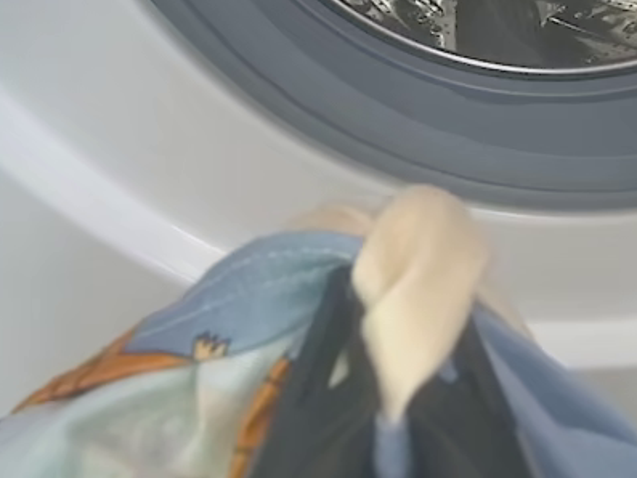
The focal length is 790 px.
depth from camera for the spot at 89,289 33.1 centimetres
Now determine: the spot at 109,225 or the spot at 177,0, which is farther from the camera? the spot at 109,225
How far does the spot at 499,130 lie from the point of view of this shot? 29.0 centimetres
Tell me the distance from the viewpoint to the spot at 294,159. 29.8 centimetres
